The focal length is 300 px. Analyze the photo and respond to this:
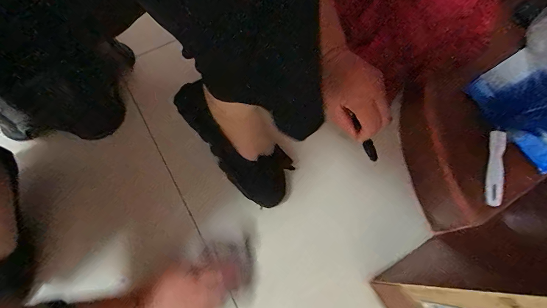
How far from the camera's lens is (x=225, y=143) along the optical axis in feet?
1.560

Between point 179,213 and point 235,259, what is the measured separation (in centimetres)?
12.0

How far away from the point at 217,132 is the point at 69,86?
10.00 inches

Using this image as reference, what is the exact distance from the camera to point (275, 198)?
478mm

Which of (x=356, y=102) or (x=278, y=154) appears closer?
(x=356, y=102)

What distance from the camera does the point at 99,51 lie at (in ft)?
1.584

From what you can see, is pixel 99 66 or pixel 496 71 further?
pixel 99 66

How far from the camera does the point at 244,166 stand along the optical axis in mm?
477

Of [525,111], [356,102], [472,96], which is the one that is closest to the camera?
[356,102]

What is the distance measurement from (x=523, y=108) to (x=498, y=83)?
0.048m

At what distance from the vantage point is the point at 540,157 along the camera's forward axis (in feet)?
1.325

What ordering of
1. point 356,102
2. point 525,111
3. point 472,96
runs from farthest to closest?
1. point 472,96
2. point 525,111
3. point 356,102

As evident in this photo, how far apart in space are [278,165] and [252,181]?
1.95 inches

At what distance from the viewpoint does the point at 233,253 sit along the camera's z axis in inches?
18.36

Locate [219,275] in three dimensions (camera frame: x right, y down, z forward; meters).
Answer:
(-0.080, 0.182, 0.447)

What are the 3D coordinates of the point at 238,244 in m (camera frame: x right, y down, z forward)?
(-0.055, 0.143, 0.474)

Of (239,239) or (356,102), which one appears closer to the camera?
(356,102)

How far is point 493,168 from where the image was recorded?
0.398 metres

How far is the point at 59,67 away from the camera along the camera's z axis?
46.9cm

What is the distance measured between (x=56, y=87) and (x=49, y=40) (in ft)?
0.232

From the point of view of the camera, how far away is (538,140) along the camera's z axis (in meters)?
0.401

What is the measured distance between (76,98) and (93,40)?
0.328 feet

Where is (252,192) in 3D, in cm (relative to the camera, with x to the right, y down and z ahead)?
(-3.4, 6.2, 47.3)
